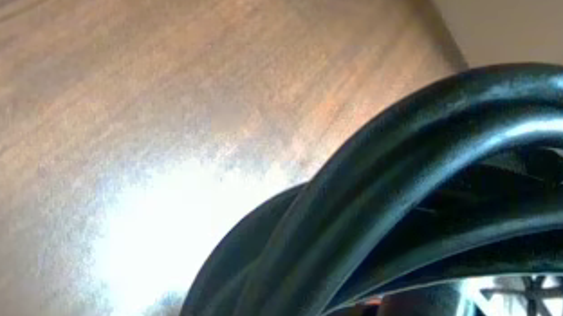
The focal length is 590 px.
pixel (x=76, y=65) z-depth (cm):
42.6
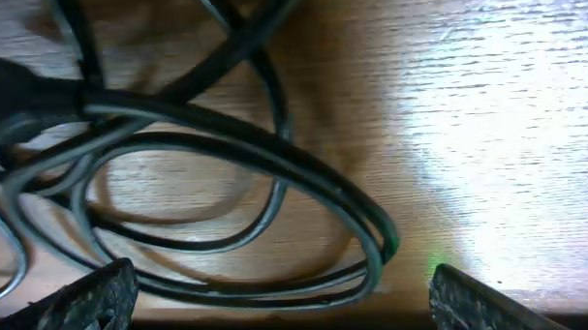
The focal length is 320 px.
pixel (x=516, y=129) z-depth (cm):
10.5
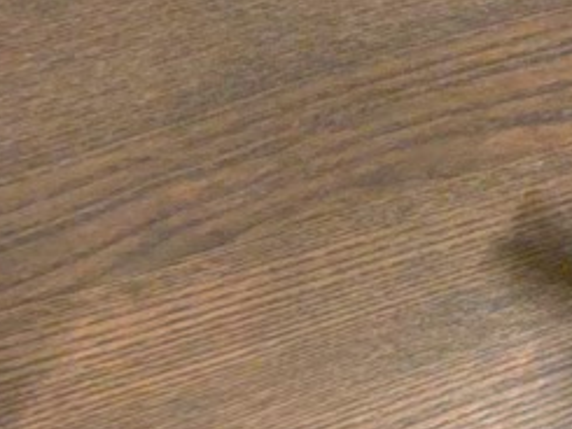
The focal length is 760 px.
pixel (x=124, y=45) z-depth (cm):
22.7
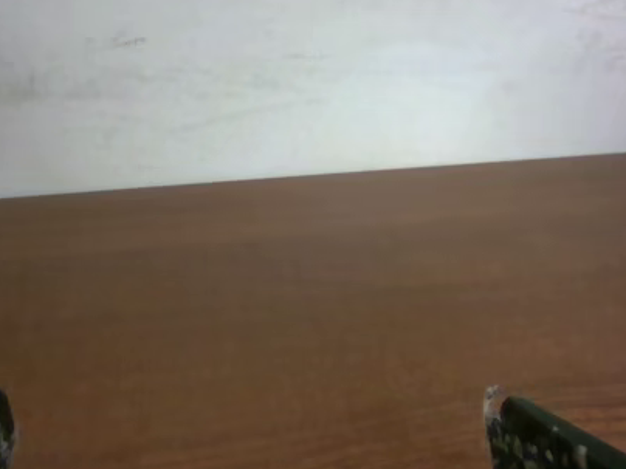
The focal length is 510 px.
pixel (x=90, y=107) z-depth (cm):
55.0
